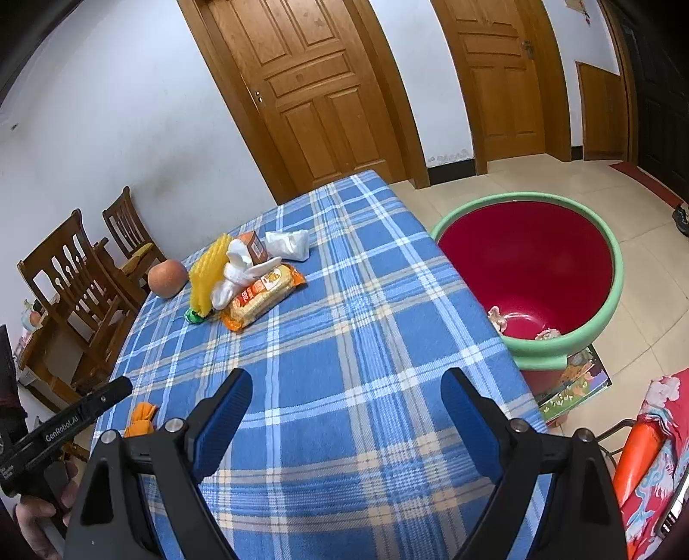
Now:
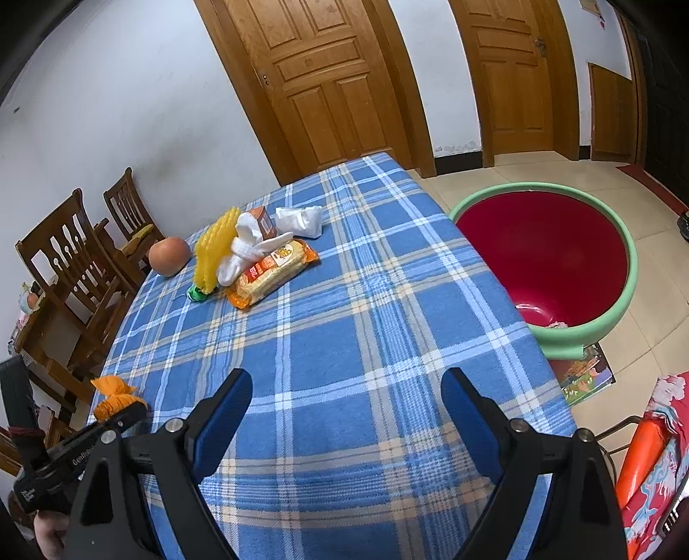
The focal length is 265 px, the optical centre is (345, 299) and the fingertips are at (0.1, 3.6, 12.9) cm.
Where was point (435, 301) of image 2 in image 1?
[412, 321]
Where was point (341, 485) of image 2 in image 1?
[323, 493]
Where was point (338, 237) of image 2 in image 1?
[324, 259]
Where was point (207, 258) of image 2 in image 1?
[200, 284]
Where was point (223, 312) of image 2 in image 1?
[218, 333]
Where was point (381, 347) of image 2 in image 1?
[360, 366]
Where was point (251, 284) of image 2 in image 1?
[243, 308]
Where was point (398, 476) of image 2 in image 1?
[375, 485]
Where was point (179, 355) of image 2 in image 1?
[179, 374]
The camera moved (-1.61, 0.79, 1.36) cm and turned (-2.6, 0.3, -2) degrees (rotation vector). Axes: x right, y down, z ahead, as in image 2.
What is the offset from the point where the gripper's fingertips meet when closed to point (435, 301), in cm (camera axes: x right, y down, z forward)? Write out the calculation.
Same point in image 1: (412, 321)
Lens distortion: too large to triangulate
Depth ≈ 18.9 cm
Right of the camera ≈ 6.7 cm
Down from the camera ≈ 0.2 cm
Offset = (right, down, depth) - fingertips = (6.7, 0.2, 18.9) - (0.1, 3.6, 12.9) = (6.6, -3.4, 6.0) cm
Would the fingertips close on that exact spot? no
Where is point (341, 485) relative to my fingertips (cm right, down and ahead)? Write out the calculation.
Same point in image 1: (323, 493)
Lens distortion: too large to triangulate
Depth ≈ 12.4 cm
Right of the camera ≈ -0.2 cm
Down from the camera ≈ 10.6 cm
Offset = (right, down, depth) - fingertips = (-0.2, 10.6, 12.4) - (0.1, 3.6, 12.9) = (-0.3, 7.0, -0.5) cm
Would the fingertips close on that exact spot? no
